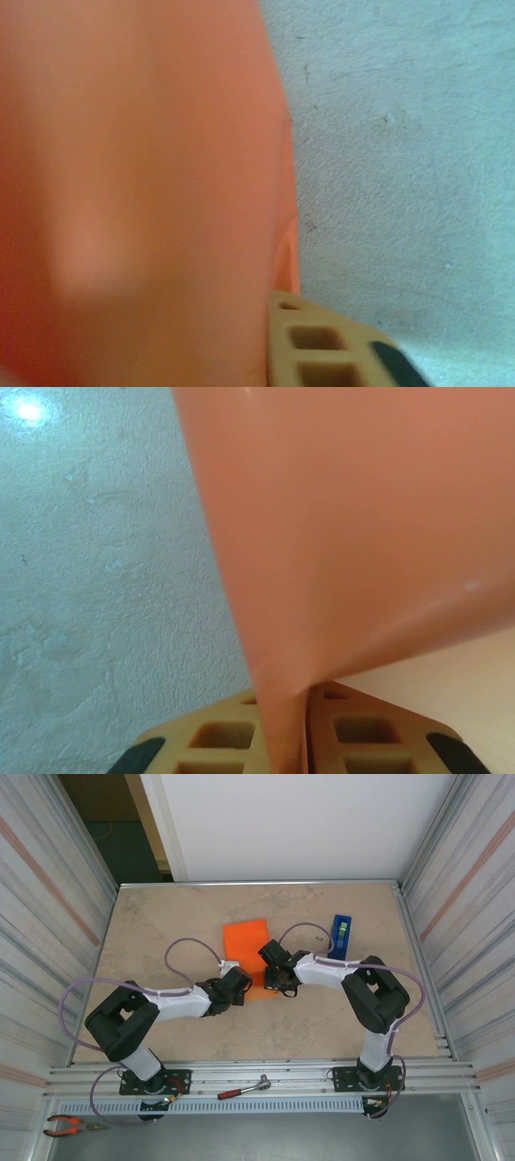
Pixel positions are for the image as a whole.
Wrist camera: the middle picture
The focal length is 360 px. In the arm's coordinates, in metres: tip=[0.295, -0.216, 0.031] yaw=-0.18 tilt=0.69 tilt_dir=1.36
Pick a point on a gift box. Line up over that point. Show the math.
Gift box: at (501, 705)
Going straight down, the gripper lands at: (291, 687)
Gap right in the picture ~ 0.063 m
Gap up in the picture ~ -0.006 m
Picture right, in the arm's axes = (cos(yaw), sin(yaw)) = (cos(-0.18), sin(-0.18)) = (0.984, -0.179)
Picture up, in the arm's axes = (-sin(yaw), cos(yaw)) = (0.179, 0.984)
Move = gap right * picture right + gap up * picture up = 0.063 * (0.984, -0.179) + (-0.006) * (0.179, 0.984) = (0.061, -0.017) m
New position = tip + move = (0.295, -0.216) + (0.061, -0.017) = (0.356, -0.233) m
Length of the move = sqrt(0.061**2 + (-0.017)**2) = 0.063 m
Already lined up (within 0.02 m)? 0.063 >= 0.02, so no
